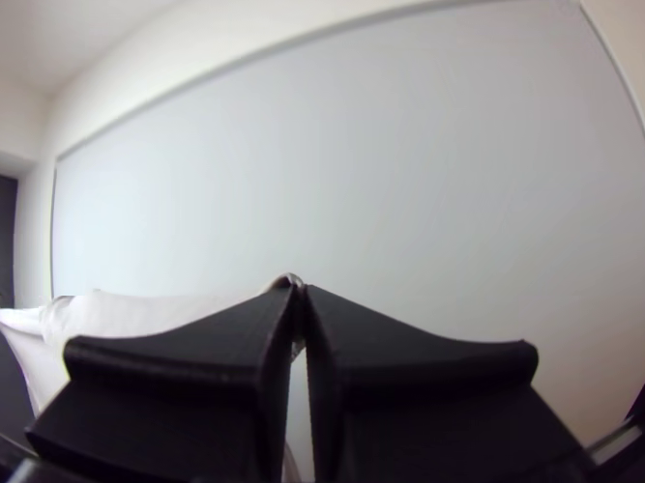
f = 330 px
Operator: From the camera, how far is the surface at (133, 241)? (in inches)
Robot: 32.1 inches
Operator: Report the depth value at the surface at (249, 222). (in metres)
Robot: 0.702 metres
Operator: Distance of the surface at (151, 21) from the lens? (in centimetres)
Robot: 91.0 centimetres
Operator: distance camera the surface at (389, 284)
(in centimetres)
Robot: 60.3 centimetres
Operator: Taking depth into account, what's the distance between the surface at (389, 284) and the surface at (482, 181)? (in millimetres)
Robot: 260 millimetres
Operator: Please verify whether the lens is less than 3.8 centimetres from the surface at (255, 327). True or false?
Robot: false
